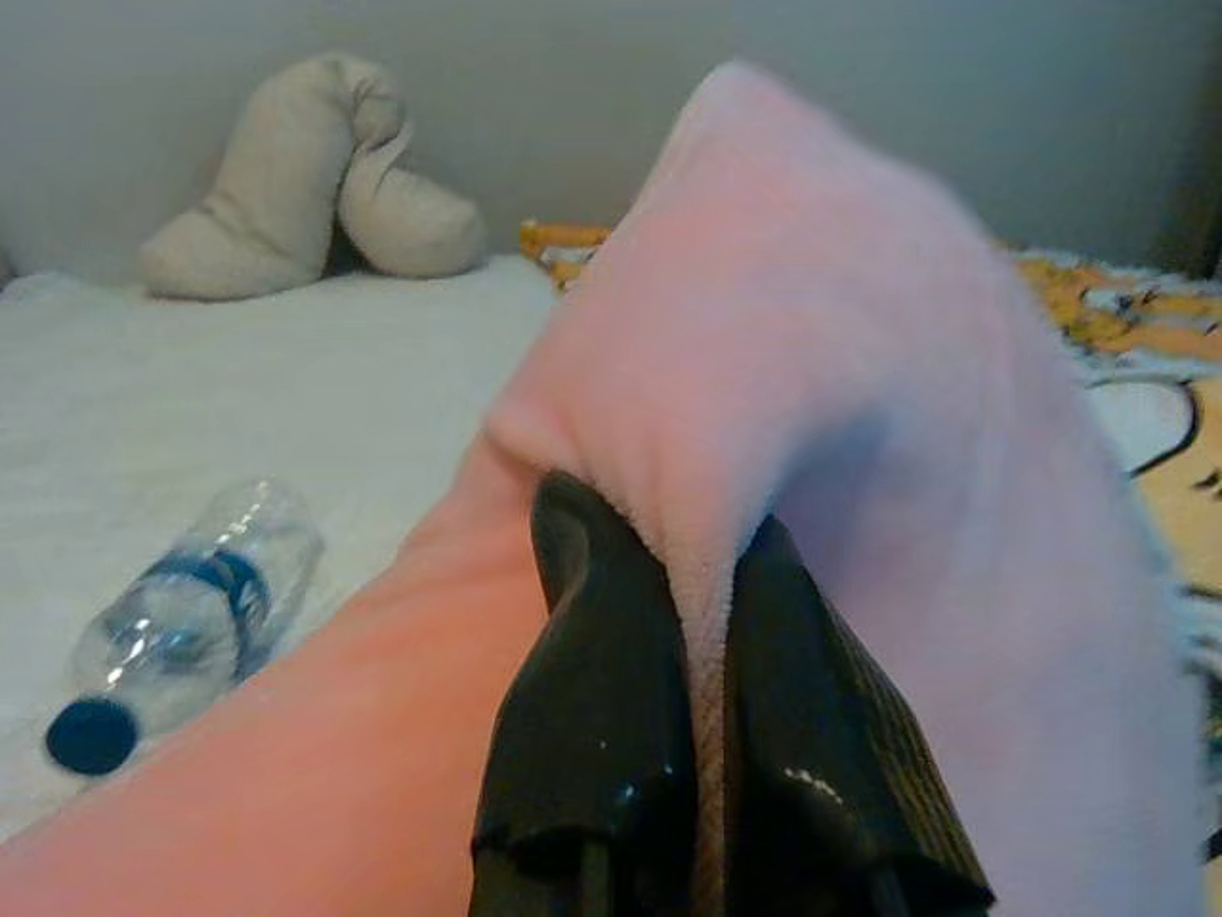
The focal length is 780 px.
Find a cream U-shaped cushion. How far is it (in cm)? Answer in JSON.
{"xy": [308, 182], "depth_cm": 104.3}
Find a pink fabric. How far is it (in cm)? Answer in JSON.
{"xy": [841, 383], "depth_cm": 10.4}
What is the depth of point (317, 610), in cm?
42.6
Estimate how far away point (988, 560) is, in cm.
12.1
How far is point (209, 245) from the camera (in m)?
1.02
